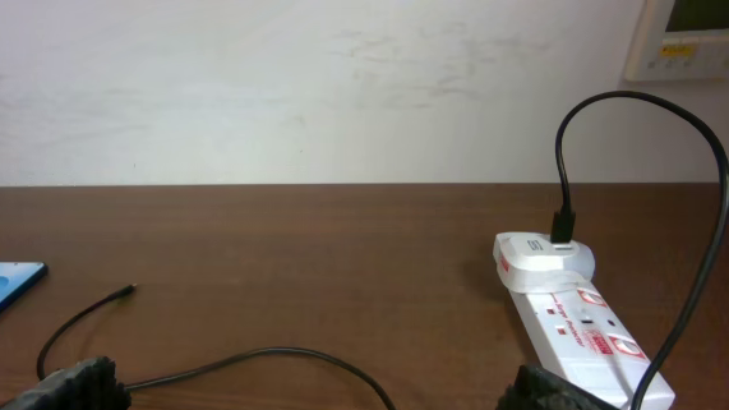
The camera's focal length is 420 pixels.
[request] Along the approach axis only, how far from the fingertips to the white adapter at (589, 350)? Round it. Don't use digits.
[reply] sixteen centimetres
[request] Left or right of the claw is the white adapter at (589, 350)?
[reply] right
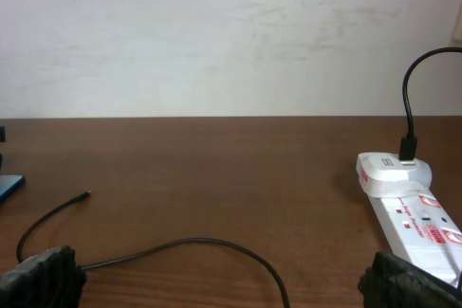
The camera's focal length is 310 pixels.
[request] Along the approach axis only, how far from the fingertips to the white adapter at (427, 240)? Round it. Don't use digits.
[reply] sixteen centimetres
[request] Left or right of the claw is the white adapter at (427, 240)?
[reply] right
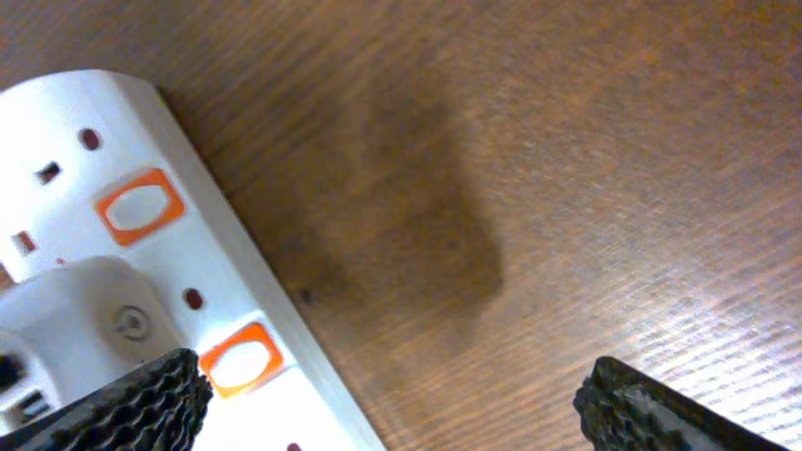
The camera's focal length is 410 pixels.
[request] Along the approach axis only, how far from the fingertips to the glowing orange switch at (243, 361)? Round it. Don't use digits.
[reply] two centimetres
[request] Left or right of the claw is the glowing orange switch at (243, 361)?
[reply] left
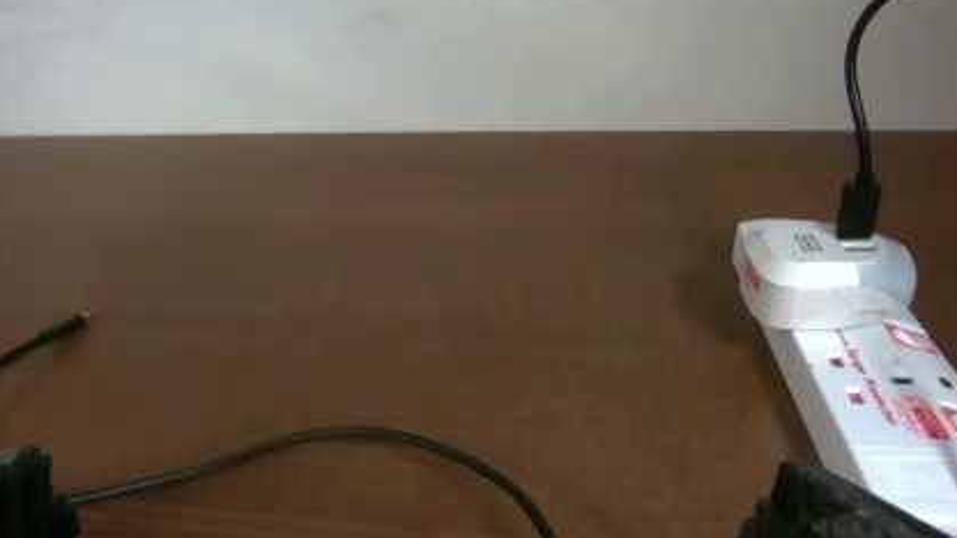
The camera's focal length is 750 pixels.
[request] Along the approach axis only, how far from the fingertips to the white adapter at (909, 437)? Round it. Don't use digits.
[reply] fifteen centimetres
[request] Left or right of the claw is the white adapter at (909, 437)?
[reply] right
